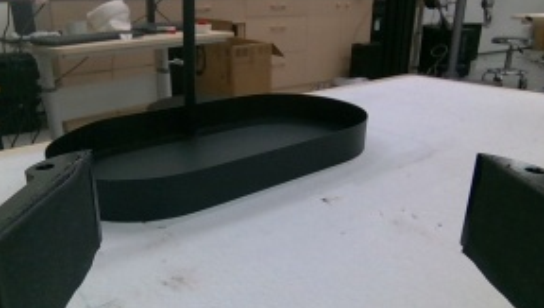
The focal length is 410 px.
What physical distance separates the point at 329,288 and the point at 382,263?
0.04 metres

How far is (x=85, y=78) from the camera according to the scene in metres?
1.86

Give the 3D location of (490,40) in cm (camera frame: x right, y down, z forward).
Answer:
(206.6, -108.1, 404.1)

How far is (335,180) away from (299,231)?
83 mm

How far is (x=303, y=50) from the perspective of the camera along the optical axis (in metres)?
3.21

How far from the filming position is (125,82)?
192.5cm

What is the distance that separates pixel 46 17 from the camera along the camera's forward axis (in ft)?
5.73

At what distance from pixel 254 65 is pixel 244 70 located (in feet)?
0.24

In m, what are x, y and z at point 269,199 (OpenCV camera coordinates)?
(-0.003, 0.033, 0.297)

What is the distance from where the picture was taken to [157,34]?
1.65 m

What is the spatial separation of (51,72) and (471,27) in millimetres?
3436

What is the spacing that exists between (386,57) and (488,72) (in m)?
2.49

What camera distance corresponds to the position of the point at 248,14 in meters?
2.81

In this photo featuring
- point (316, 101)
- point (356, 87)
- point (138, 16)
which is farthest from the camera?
point (138, 16)

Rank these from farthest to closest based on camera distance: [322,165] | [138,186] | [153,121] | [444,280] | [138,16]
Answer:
[138,16]
[153,121]
[322,165]
[138,186]
[444,280]

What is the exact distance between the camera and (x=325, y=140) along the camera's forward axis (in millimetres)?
337

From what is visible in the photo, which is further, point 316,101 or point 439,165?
point 316,101

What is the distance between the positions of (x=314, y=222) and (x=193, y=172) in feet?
0.28

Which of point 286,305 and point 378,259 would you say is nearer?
point 286,305

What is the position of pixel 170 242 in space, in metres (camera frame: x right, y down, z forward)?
(-0.061, 0.053, 0.242)

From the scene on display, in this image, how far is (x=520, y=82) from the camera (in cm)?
351.7

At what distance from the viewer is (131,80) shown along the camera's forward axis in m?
1.94
